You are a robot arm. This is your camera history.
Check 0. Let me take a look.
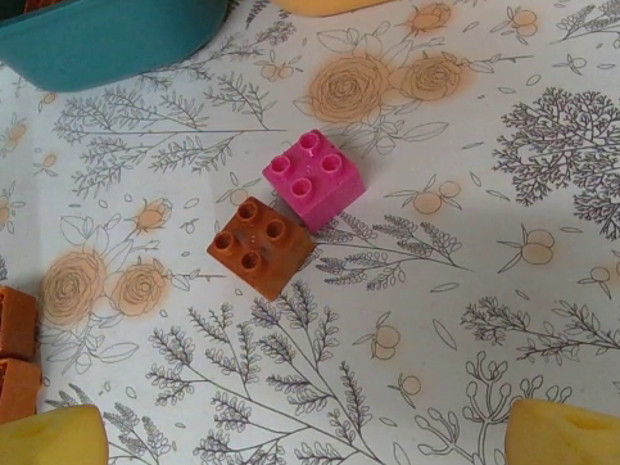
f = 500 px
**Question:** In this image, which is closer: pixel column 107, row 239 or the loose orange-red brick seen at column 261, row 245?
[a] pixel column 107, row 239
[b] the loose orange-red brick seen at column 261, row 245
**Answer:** [b] the loose orange-red brick seen at column 261, row 245

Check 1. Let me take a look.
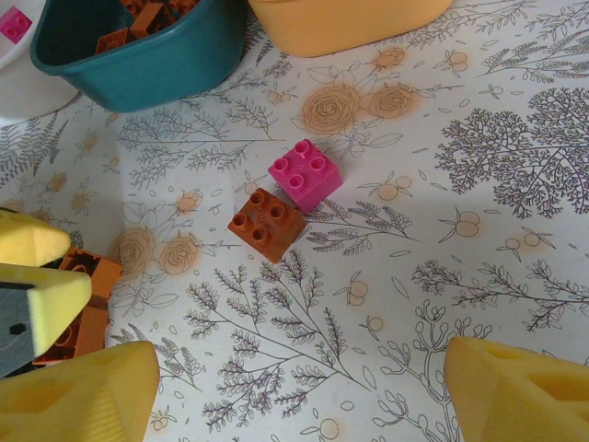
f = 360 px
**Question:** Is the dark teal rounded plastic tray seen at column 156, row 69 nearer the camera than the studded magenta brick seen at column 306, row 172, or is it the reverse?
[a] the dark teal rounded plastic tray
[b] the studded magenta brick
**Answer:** [b] the studded magenta brick

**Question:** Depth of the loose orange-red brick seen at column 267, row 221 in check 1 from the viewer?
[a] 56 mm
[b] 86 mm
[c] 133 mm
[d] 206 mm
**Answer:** [d] 206 mm

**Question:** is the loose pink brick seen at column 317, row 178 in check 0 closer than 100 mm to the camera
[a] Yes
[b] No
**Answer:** [b] No

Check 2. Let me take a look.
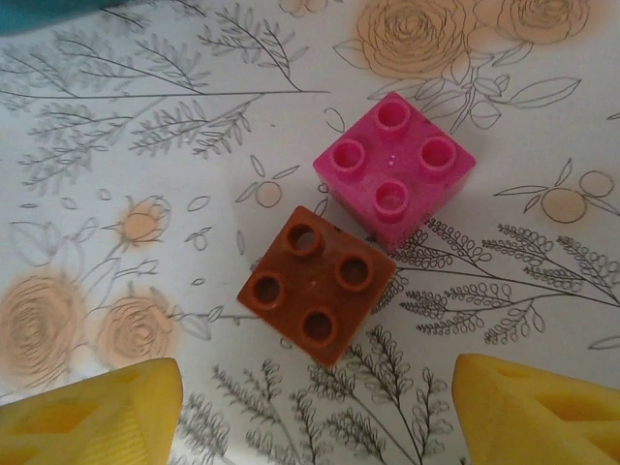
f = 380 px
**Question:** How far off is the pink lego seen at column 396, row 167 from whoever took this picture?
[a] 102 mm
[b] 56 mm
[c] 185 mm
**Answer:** [a] 102 mm

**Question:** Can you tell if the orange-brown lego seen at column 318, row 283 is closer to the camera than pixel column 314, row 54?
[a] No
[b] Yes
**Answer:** [b] Yes

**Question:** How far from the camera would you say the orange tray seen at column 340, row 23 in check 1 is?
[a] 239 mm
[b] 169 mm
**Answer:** [a] 239 mm

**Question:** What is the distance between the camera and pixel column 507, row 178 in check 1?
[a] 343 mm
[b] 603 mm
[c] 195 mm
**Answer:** [c] 195 mm

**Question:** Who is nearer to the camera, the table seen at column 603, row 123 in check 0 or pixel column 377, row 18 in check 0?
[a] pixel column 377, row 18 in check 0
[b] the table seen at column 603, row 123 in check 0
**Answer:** [b] the table seen at column 603, row 123 in check 0

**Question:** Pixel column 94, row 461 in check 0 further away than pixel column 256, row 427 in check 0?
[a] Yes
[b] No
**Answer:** [b] No

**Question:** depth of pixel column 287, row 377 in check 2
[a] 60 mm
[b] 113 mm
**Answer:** [b] 113 mm

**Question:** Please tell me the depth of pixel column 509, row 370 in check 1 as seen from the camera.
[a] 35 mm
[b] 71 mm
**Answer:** [b] 71 mm

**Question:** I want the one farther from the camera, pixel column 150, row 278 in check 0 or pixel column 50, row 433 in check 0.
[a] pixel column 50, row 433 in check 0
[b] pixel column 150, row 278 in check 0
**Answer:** [b] pixel column 150, row 278 in check 0

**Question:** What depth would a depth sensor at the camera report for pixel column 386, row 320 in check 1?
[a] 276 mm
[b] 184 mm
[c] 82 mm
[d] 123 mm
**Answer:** [b] 184 mm

